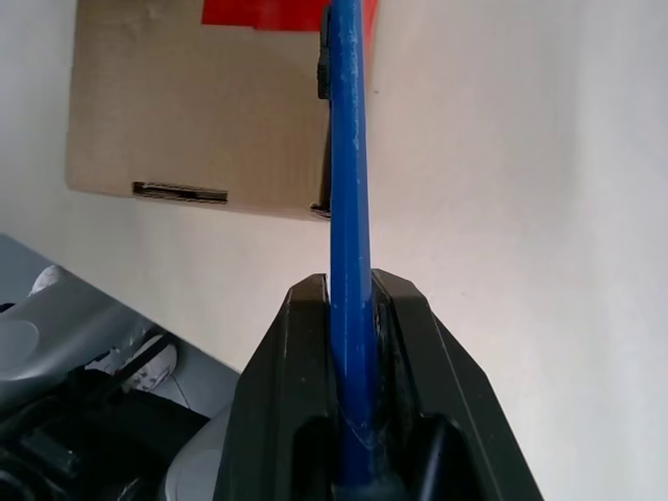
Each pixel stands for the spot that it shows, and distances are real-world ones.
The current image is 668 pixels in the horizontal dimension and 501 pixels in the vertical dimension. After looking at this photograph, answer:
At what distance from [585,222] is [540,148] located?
0.037 meters

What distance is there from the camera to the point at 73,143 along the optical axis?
142 millimetres

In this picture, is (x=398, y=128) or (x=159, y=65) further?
(x=398, y=128)

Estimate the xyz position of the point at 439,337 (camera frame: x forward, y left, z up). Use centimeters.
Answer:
(6.9, -1.9, -1.5)

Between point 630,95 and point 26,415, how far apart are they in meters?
0.442

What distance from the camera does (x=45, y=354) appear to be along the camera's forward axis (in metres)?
0.356

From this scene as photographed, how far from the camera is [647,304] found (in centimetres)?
17.0

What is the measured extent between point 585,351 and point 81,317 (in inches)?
16.13

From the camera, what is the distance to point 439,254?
19.0 centimetres

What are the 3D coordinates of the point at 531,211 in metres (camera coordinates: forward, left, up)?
(0.179, -0.091, 0.015)

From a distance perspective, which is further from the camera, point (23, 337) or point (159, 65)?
point (23, 337)

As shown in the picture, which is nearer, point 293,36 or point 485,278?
point 293,36

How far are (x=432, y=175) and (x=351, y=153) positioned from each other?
0.118 meters

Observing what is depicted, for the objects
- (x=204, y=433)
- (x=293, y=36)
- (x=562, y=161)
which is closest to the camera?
(x=293, y=36)

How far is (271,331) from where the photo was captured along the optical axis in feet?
0.236

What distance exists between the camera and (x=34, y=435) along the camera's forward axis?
0.303 meters

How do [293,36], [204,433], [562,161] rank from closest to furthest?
[293,36], [562,161], [204,433]

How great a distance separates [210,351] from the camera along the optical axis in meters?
0.214

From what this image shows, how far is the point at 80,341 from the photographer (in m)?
0.381

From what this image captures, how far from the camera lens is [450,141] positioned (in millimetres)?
185

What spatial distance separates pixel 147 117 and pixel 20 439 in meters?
0.297

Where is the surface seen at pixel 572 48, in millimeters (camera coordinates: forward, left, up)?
(171, -105, 83)

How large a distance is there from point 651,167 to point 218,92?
0.174 metres
